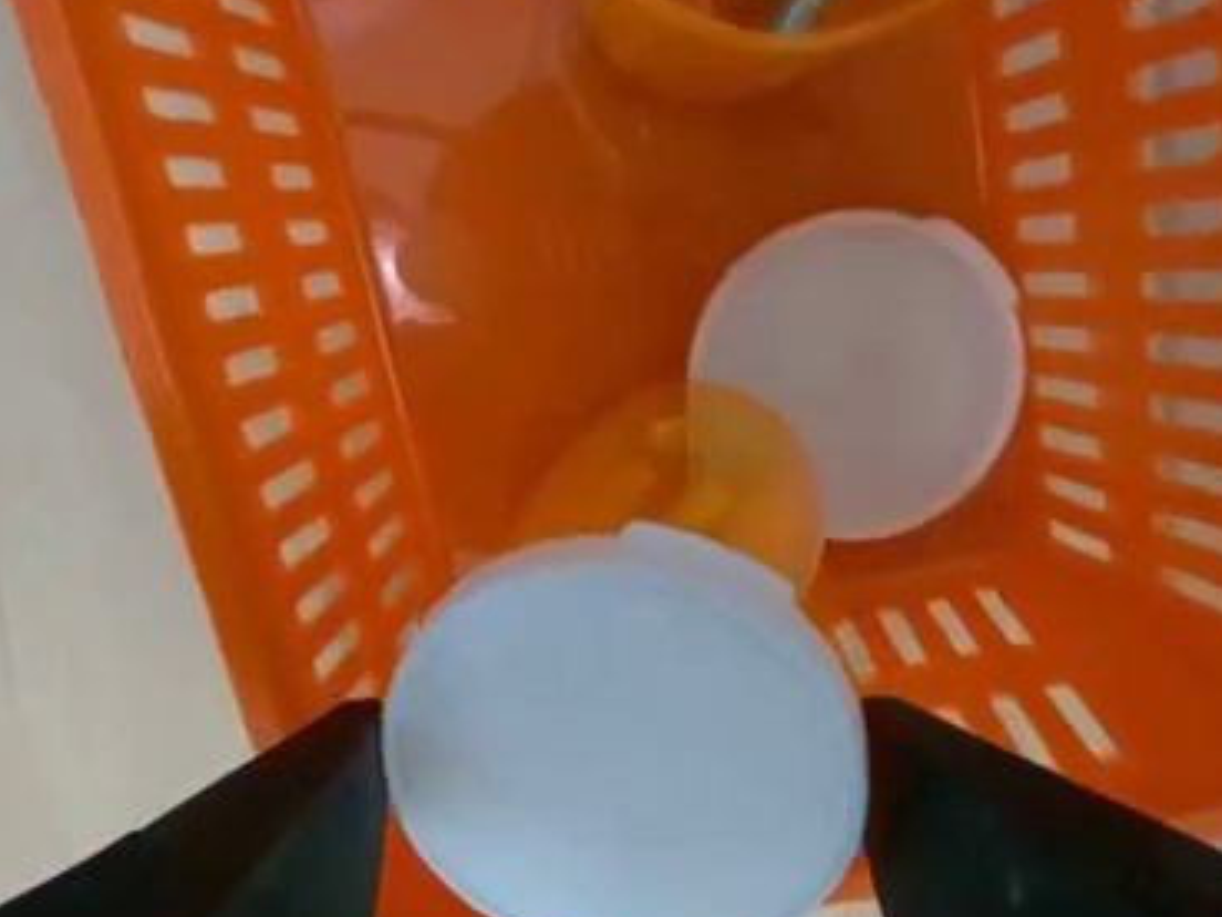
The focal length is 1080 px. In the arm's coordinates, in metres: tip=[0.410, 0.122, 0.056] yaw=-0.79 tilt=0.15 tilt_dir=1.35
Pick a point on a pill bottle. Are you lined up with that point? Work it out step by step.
Pill bottle: pixel (622, 745)
Where the gripper would land: (632, 748)
Gap right in the image ≈ -0.001 m
Gap up in the image ≈ 0.008 m
Image right, in the arm's axes = (cos(yaw), sin(yaw)) = (cos(-0.79), sin(-0.79)) = (0.704, -0.710)
Image up, in the arm's axes = (-sin(yaw), cos(yaw)) = (0.710, 0.704)
Move = gap right × image right + gap up × image up = -0.001 × (0.704, -0.710) + 0.008 × (0.710, 0.704) = (0.005, 0.006) m
Target = tip + move = (0.410, 0.122) + (0.005, 0.006) = (0.415, 0.128) m
Distance to move = √(0.005² + 0.006²) = 0.008 m
Lined up (within 0.02 m)? 0.008 < 0.02, so yes
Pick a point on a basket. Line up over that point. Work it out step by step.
Basket: pixel (293, 453)
Where the gripper would land: (632, 748)
Gap right in the image ≈ -0.038 m
Gap up in the image ≈ 0.028 m
Image right, in the arm's axes = (cos(yaw), sin(yaw)) = (cos(-0.79), sin(-0.79)) = (0.704, -0.710)
Image up, in the arm's axes = (-sin(yaw), cos(yaw)) = (0.710, 0.704)
Move = gap right × image right + gap up × image up = -0.038 × (0.704, -0.710) + 0.028 × (0.710, 0.704) = (-0.007, 0.047) m
Target = tip + move = (0.410, 0.122) + (-0.007, 0.047) = (0.403, 0.169) m
Distance to move = √((-0.007)² + 0.047²) = 0.048 m
Lined up before moving (within 0.02 m)? 0.048 ≥ 0.02, so no
